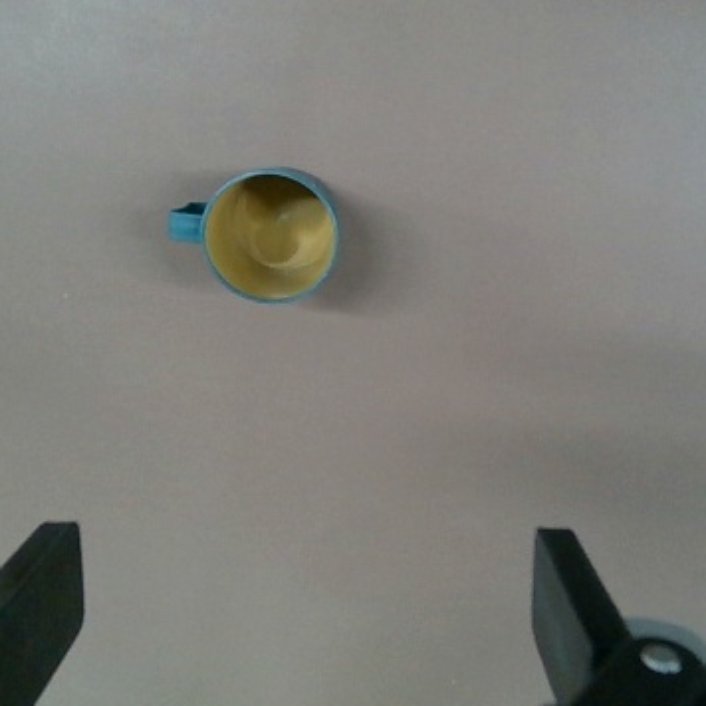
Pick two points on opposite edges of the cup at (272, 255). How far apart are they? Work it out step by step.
Real size ≈ 9.3 cm
Edge pixels: (230, 179), (296, 299)
Size in the image = √((296 - 230)² + (299 - 179)²) = 137 px
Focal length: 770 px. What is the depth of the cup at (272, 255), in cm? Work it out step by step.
Distance from the camera = focal length · real size / size in the image = 770 · 9.3 / 137 = 52.3 cm
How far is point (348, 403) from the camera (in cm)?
58.0
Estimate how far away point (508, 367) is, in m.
0.57
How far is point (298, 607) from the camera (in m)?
0.61
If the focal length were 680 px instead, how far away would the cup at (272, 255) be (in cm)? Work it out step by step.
Distance from the camera = focal length · real size / size in the image = 680 · 9.3 / 137 = 46.2 cm
